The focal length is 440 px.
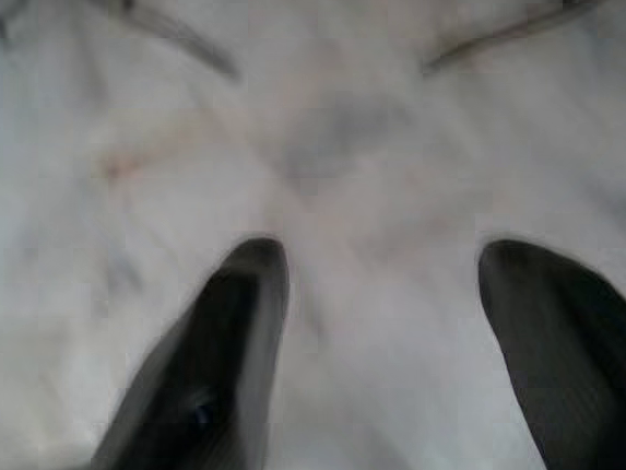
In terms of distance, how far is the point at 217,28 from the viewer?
0.906 metres

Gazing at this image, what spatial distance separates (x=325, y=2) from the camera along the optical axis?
0.880 metres

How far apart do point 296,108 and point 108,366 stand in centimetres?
56.0

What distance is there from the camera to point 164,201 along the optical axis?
808mm

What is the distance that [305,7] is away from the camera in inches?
34.81

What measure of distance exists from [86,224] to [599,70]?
0.973 metres

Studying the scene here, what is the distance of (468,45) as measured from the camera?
0.800m

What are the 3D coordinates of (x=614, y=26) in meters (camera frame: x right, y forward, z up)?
(0.549, 0.789, 0.379)

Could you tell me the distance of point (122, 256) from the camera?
0.792 m

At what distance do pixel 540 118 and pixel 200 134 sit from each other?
61.9 cm

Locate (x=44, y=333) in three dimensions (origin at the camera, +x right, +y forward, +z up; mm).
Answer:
(-477, 788, -176)

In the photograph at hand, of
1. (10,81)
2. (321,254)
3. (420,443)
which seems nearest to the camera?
(420,443)

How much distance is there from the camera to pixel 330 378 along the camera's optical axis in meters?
0.639

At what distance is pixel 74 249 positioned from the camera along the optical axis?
81.2cm

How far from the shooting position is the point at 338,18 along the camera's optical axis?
0.864 metres

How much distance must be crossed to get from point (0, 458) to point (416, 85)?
0.971m

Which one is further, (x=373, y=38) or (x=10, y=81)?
(x=10, y=81)

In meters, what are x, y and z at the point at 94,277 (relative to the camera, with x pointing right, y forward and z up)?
(-0.390, 0.791, -0.076)

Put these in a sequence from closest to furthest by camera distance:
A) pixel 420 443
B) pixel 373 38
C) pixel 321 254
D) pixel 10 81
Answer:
pixel 420 443 → pixel 321 254 → pixel 373 38 → pixel 10 81

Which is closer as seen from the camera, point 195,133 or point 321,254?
point 321,254

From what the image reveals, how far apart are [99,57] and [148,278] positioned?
514mm

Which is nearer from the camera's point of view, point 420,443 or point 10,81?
point 420,443

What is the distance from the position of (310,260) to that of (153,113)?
0.437 m
